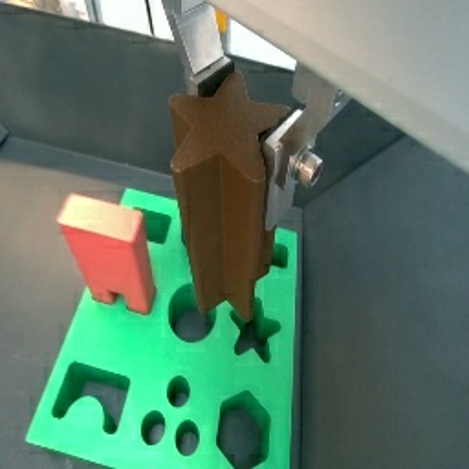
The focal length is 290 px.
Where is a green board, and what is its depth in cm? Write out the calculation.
Pixel: (176, 391)
Opposite edges: (76, 316), (292, 373)
Size in the image = sqrt((292 - 76)^2 + (373 - 316)^2) = 223 px
Real size: about 22.8 cm
Depth = focal length * real size / size in the image = 290 * 22.8 / 223 = 29.7 cm
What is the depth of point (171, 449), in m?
0.251
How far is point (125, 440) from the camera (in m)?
0.251
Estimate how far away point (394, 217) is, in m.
0.333
